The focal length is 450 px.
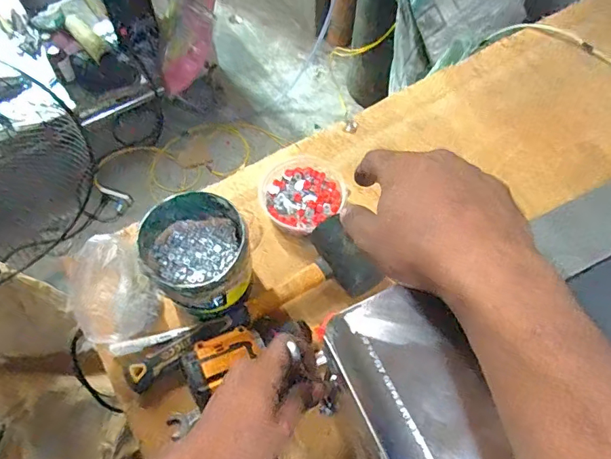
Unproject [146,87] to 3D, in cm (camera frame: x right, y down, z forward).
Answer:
(-54.6, -48.7, 155.7)

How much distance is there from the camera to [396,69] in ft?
4.038

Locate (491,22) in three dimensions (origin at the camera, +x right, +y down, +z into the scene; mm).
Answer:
(428, -474, 1043)

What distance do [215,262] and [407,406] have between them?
12.13 inches

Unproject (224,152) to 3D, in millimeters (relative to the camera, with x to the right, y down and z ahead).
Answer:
(-302, -286, 1687)

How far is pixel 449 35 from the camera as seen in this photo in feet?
3.448

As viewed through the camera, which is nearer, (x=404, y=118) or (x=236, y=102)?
(x=404, y=118)

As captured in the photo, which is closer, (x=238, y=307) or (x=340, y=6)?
(x=238, y=307)

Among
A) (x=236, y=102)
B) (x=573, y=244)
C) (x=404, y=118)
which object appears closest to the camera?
(x=573, y=244)

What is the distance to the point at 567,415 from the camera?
0.597 ft

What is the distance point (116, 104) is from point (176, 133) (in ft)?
0.717

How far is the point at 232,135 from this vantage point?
1.675 m

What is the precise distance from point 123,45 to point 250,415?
4.907 feet

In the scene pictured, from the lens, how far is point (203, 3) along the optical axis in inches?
52.98

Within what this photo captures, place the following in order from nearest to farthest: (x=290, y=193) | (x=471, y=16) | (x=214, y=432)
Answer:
(x=214, y=432), (x=290, y=193), (x=471, y=16)

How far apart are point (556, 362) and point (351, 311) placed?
10.7 centimetres

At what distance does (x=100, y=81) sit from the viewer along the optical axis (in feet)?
4.998

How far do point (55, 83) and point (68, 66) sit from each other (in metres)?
0.074

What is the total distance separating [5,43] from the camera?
1.513 metres

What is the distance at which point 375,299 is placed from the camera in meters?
0.264

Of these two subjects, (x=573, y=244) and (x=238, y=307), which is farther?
(x=238, y=307)

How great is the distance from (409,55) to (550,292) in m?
1.100

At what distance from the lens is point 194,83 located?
1.572 m
